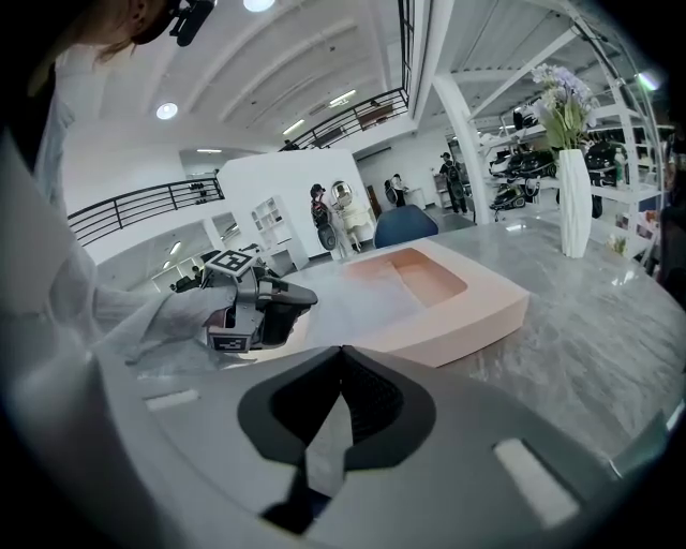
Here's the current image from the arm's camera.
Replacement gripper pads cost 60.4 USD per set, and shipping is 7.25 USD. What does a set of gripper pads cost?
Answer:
A set of gripper pads costs 60.4 USD.
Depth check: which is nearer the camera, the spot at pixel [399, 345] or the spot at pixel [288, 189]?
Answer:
the spot at pixel [399, 345]
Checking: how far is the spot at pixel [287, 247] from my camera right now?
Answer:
roughly 3.76 metres
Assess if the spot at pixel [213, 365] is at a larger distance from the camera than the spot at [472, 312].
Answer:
yes
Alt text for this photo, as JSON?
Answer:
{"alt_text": "Fisheye view from a gripper at a marbled grey table in a bright, white two-level room with people in the background"}
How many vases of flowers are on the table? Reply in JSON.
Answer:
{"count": 1}
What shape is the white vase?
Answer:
The white vase is tall and narrow.
